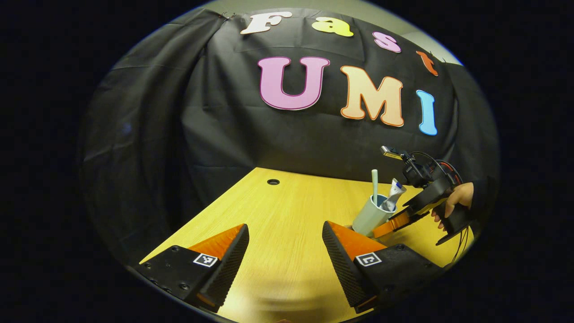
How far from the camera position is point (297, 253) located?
0.260 meters

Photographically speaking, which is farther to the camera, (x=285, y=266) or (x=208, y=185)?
(x=208, y=185)

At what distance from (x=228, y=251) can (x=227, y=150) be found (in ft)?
2.140

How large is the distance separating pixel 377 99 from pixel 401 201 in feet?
1.803

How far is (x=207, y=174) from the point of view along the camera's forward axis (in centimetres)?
72.1

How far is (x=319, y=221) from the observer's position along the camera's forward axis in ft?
1.242

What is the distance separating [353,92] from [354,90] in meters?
0.011

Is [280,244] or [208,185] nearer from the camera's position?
[280,244]

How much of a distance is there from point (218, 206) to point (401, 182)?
92.0 centimetres

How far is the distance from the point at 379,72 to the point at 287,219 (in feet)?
2.746

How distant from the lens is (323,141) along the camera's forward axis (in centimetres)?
62.2

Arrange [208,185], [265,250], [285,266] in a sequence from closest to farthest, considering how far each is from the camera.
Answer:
[285,266] < [265,250] < [208,185]

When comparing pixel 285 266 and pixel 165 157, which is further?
pixel 165 157

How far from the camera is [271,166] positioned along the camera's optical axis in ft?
2.316

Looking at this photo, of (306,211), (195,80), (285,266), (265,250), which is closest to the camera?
(285,266)

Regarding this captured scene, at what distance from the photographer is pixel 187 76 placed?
0.468m

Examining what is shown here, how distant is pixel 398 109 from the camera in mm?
508

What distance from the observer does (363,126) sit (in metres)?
0.571

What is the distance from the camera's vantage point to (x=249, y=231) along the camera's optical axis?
0.312 m

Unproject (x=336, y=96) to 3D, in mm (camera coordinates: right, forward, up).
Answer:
(217, 538, 336)

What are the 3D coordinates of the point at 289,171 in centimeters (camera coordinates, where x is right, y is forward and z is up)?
(1.0, 70.4, -3.8)

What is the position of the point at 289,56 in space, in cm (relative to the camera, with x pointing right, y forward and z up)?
(1.3, 47.9, 56.2)

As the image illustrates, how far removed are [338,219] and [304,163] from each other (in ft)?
1.156
